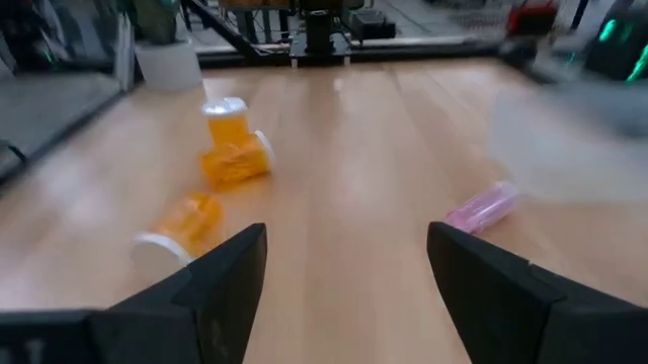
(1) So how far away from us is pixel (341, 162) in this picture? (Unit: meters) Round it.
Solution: Approximately 0.38m.
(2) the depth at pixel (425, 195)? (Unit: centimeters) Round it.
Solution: It's about 32cm away.
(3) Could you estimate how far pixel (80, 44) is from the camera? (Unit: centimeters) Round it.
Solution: It's 78cm away.
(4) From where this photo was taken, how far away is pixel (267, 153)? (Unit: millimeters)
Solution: Depth: 339mm.
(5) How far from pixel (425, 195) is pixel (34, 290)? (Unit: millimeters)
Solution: roughly 335mm
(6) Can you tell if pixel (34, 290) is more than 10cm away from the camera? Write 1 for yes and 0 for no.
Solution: 1
